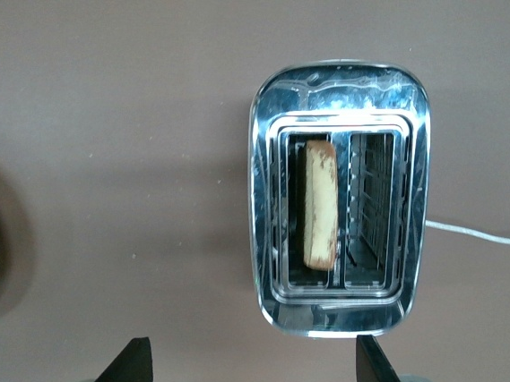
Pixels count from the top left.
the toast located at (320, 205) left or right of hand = Right.
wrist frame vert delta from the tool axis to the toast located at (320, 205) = Up 0.056 m.
